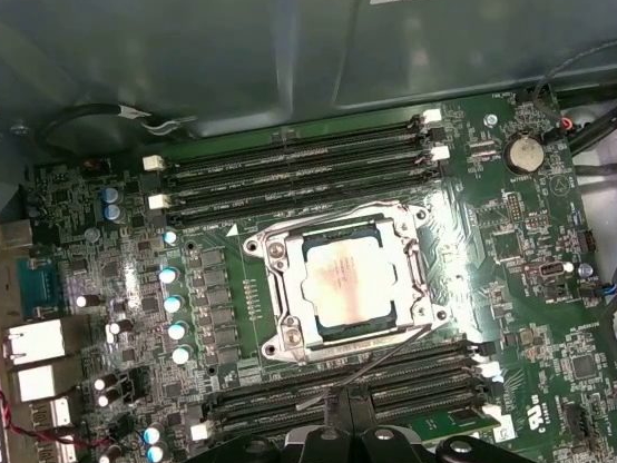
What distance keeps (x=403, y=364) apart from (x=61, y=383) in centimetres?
16.8

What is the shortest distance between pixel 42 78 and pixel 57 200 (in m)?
0.094

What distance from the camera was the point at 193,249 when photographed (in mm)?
237

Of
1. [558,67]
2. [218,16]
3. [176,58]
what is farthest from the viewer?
[558,67]

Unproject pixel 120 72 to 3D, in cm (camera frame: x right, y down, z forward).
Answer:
(-7.1, -6.0, 16.9)

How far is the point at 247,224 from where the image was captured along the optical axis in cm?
23.9

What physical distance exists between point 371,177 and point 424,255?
52mm

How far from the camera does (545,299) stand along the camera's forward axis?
0.243m

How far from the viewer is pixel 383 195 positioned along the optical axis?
243 mm

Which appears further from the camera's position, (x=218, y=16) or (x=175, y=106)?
(x=175, y=106)

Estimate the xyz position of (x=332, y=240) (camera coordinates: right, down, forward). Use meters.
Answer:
(0.013, 0.005, 0.234)

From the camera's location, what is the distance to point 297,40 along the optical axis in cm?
16.5

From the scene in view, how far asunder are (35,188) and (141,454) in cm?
15.0

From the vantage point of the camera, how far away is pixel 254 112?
0.231m

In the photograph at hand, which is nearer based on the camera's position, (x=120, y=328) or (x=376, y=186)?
(x=120, y=328)

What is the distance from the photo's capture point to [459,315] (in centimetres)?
23.9

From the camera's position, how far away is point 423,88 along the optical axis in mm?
234

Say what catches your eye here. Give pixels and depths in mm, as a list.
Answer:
- cpu (342,279): 231 mm
- green board (524,282): 243 mm
